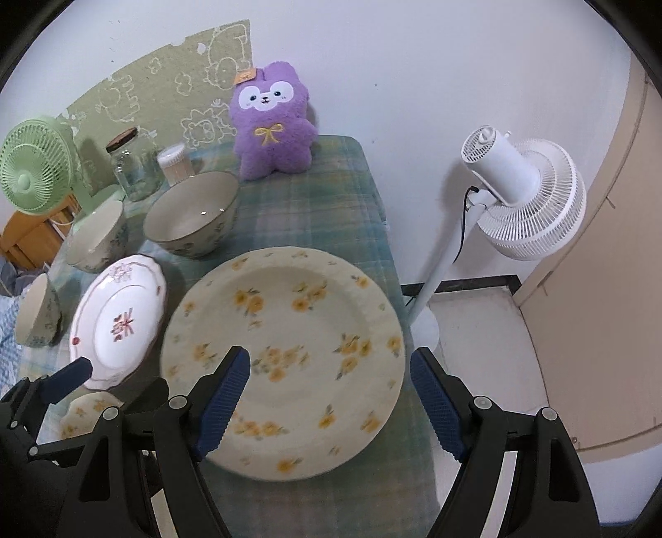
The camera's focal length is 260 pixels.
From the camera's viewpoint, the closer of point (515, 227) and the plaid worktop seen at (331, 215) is the plaid worktop seen at (331, 215).
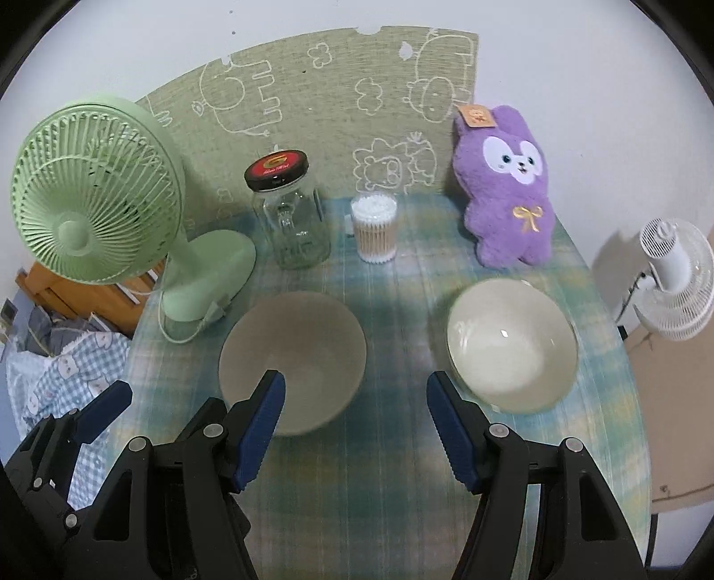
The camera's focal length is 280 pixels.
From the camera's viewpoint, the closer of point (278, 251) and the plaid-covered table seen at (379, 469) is the plaid-covered table seen at (379, 469).
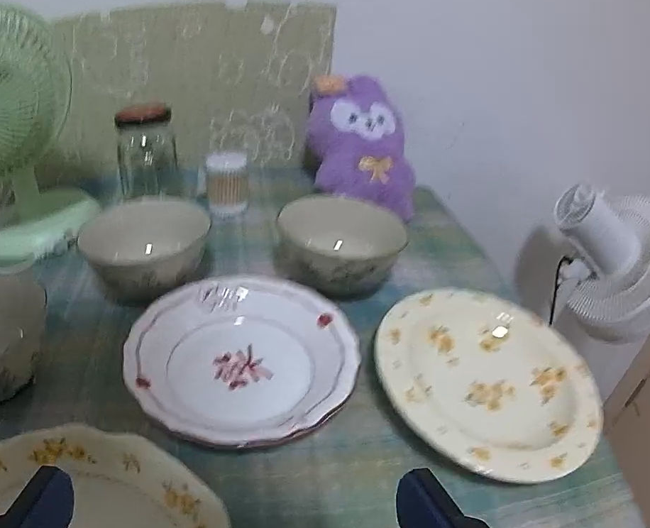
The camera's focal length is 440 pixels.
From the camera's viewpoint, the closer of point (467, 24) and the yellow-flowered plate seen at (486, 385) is the yellow-flowered plate seen at (486, 385).
